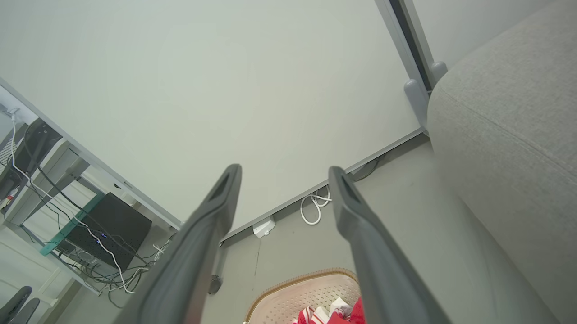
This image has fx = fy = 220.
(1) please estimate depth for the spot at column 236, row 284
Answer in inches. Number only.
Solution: 32.0
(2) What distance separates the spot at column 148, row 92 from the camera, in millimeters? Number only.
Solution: 622
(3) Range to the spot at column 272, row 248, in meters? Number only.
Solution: 0.834
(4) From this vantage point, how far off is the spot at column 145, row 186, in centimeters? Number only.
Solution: 80.2
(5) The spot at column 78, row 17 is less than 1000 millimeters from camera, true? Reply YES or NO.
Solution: YES.
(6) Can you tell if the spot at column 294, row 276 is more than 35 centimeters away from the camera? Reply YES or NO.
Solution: YES.
